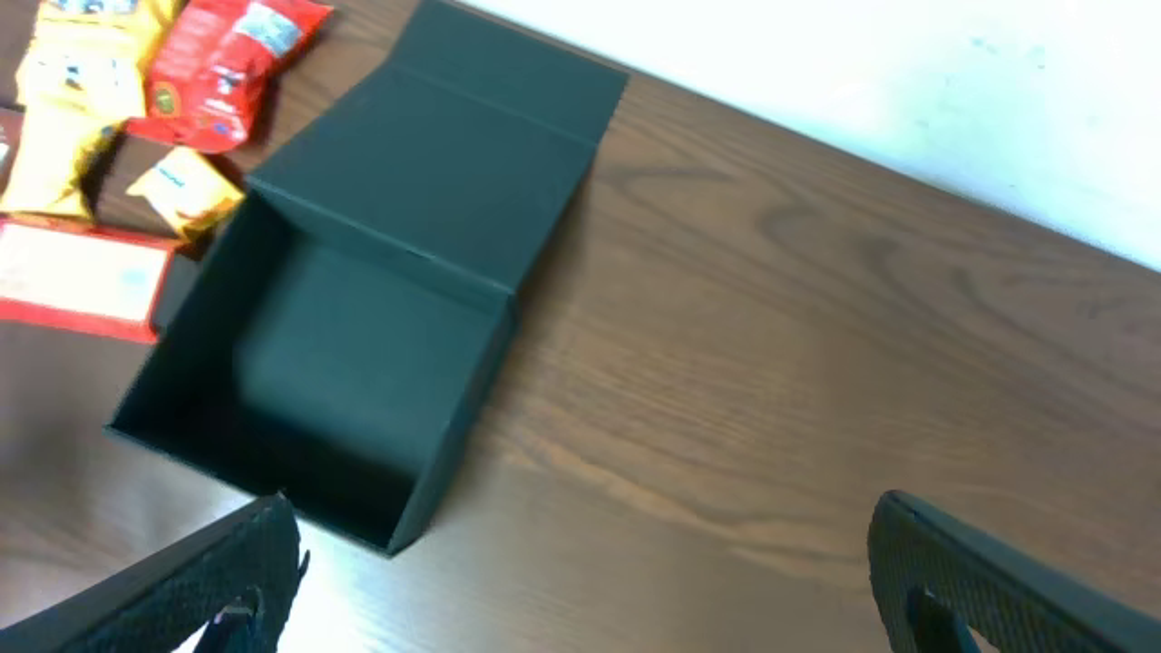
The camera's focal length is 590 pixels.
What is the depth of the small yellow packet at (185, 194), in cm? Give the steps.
Actual span: about 5.4 cm
Endpoints: (163, 218), (211, 166)
Apparent span = sqrt((211 - 163)^2 + (218 - 166)^2) = 71 px
Depth = focal length * actual span / apparent span = 590 * 5.4 / 71 = 44.9 cm
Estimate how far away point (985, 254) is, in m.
0.502
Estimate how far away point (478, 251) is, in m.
0.404
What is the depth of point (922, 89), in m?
0.442
